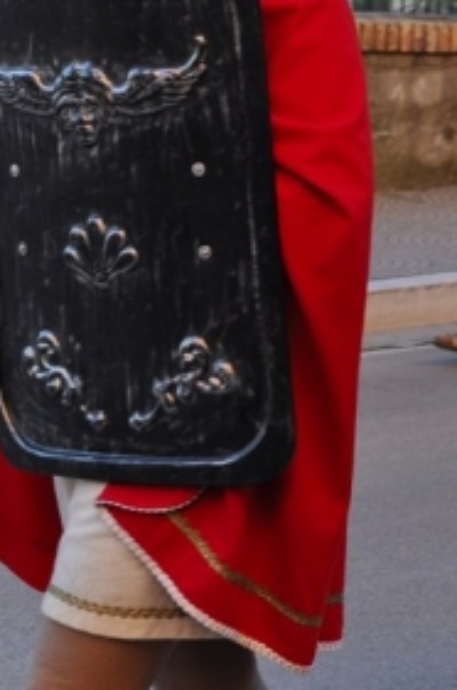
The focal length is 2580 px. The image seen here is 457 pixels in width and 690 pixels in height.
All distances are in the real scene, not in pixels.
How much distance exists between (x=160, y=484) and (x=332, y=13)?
642 millimetres

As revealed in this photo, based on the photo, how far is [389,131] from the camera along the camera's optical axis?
13.4 meters

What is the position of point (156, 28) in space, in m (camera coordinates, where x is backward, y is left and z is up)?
(-3.16, 0.09, 0.39)

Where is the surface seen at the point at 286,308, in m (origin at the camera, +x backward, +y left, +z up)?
(-3.27, -0.07, 0.05)

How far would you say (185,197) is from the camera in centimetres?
322

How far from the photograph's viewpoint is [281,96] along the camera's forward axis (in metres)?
3.22

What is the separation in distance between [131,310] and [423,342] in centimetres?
711

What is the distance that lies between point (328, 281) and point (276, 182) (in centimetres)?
14

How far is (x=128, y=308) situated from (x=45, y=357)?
0.17 meters

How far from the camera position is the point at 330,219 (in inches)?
128

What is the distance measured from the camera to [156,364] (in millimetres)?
3289

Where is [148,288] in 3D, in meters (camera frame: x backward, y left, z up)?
(-3.26, 0.10, 0.07)

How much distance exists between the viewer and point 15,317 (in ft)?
11.3

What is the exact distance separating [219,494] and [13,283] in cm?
41

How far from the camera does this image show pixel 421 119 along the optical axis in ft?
44.4

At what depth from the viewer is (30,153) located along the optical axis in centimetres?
333

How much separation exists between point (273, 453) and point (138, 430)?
0.18m

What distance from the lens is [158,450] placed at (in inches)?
129
